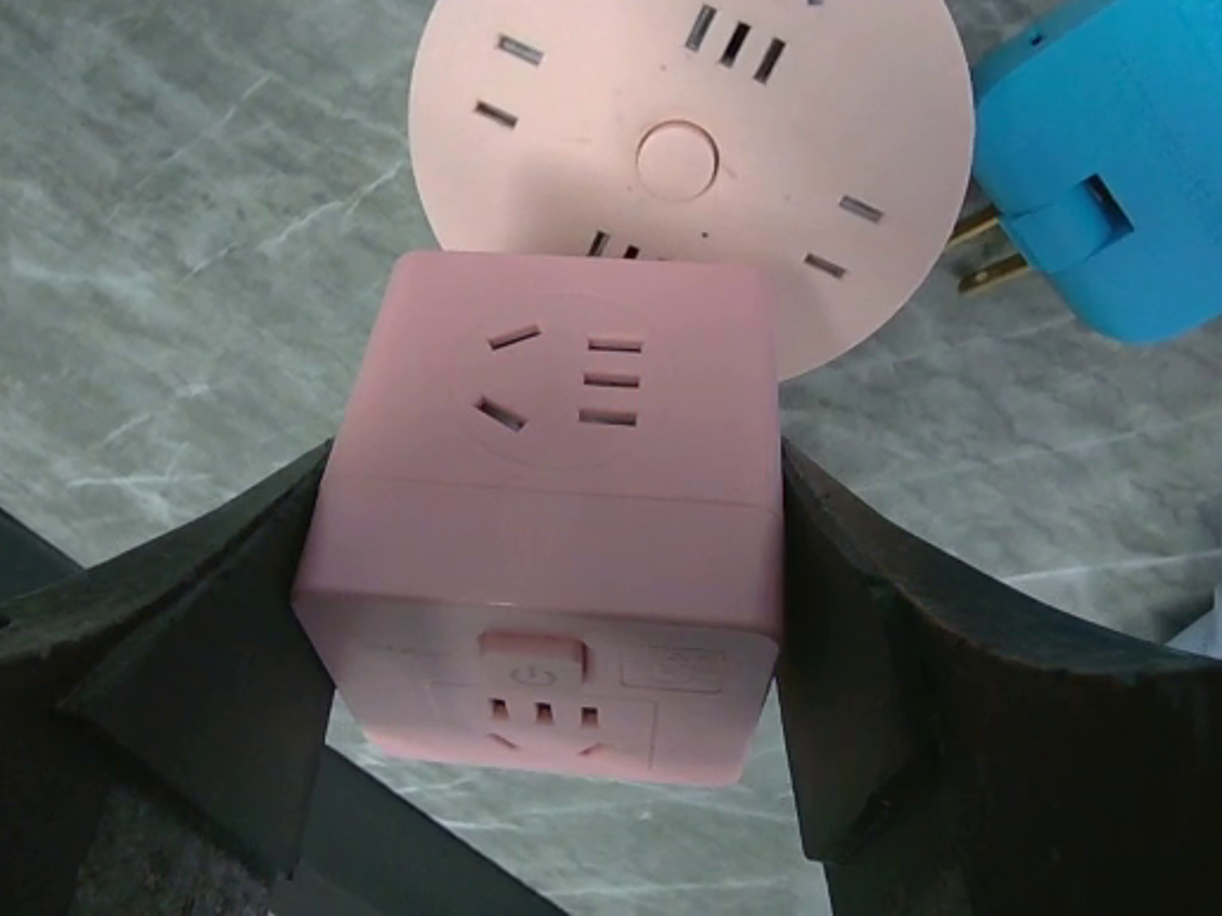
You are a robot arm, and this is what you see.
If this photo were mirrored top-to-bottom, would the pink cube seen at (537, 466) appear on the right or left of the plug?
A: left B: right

A

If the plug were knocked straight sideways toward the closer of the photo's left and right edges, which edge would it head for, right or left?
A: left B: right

B

